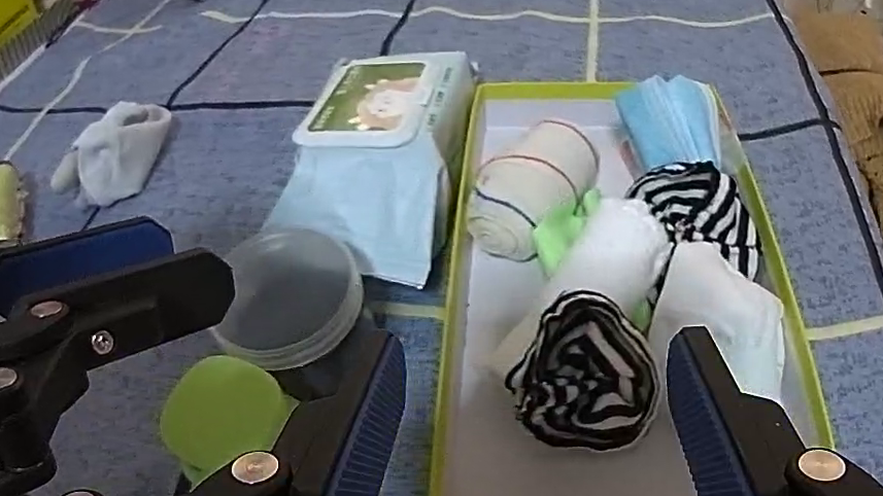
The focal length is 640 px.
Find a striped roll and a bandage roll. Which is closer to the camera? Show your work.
Striped roll: pixel (586, 387), depth ≈ 23.2 cm
Bandage roll: pixel (535, 181), depth ≈ 31.2 cm
Depths: 23.2 < 31.2
Answer: striped roll
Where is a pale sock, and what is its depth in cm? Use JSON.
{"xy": [725, 305], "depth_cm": 24.2}
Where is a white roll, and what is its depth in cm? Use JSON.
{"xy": [617, 248], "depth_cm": 27.6}
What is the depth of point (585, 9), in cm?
54.5
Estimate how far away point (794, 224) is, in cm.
34.2
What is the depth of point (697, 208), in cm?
29.1
